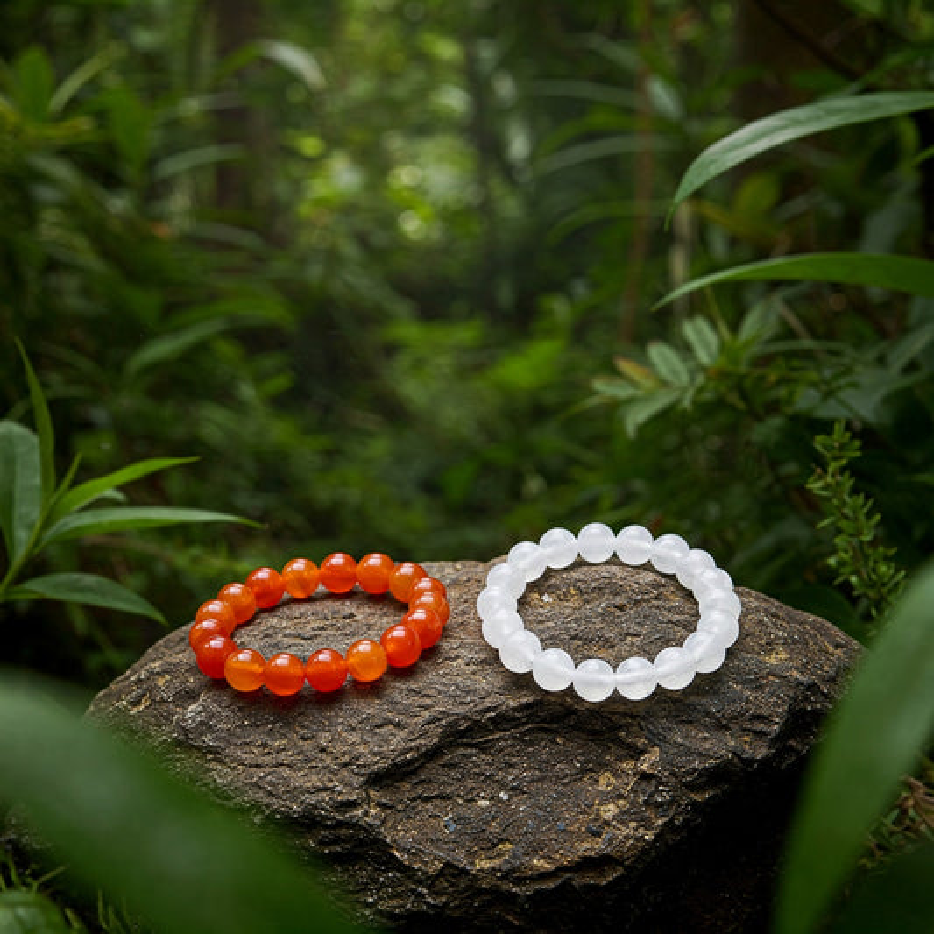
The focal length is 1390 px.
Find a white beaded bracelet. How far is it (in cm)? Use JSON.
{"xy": [600, 670], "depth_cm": 37.8}
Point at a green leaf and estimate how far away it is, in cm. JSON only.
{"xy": [128, 521], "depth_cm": 43.1}
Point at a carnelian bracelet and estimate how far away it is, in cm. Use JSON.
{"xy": [321, 661], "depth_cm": 38.7}
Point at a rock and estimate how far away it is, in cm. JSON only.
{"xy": [517, 757], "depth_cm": 37.7}
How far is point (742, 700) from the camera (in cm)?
38.3
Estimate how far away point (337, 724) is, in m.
0.384
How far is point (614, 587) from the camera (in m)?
0.430
